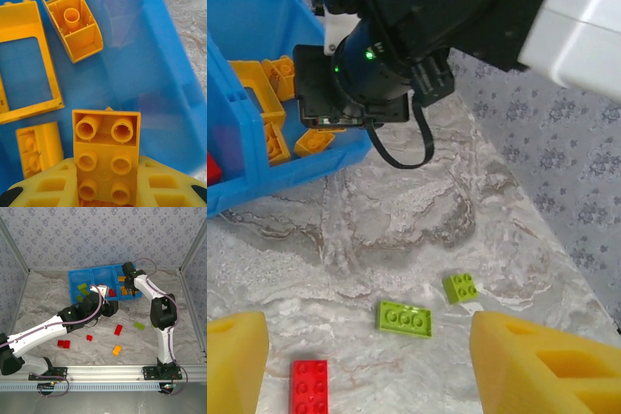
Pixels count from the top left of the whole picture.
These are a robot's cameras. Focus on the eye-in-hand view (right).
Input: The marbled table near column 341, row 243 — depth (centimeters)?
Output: 42.3 centimeters from the camera.
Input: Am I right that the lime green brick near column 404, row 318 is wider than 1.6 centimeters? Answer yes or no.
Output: Yes.
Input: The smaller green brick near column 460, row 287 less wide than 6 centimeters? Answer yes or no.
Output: Yes.
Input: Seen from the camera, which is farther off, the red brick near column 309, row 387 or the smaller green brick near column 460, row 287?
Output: The more distant is the smaller green brick.
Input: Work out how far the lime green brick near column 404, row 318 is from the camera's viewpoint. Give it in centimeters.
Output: 39.4 centimeters.
